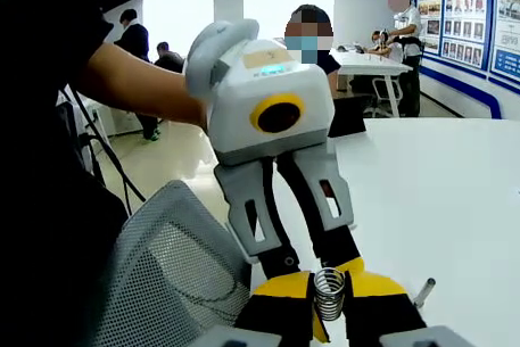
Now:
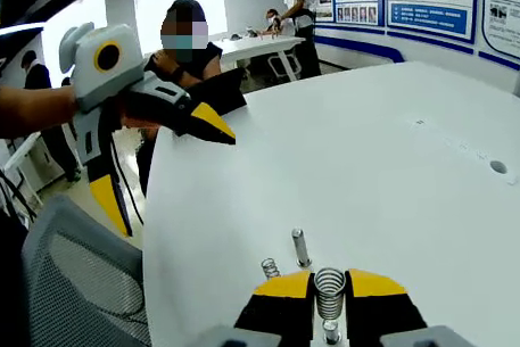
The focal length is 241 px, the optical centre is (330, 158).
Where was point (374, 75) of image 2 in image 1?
[485, 131]
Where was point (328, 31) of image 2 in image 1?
[431, 63]
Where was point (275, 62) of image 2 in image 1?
[380, 84]
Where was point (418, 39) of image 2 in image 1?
[516, 91]
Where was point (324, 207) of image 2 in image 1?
[439, 259]
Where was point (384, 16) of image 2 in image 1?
[487, 60]
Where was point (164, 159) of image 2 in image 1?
hidden
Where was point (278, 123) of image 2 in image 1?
[398, 161]
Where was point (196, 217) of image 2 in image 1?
hidden
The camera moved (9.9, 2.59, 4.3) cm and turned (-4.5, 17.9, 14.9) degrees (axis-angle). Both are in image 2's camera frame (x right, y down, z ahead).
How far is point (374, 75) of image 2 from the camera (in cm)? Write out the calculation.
In image 1: (485, 131)
Lens distortion: too large to triangulate
Depth ≈ 86.2 cm
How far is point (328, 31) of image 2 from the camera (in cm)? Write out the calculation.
In image 1: (431, 63)
Lens distortion: too large to triangulate
Depth ≈ 377.7 cm
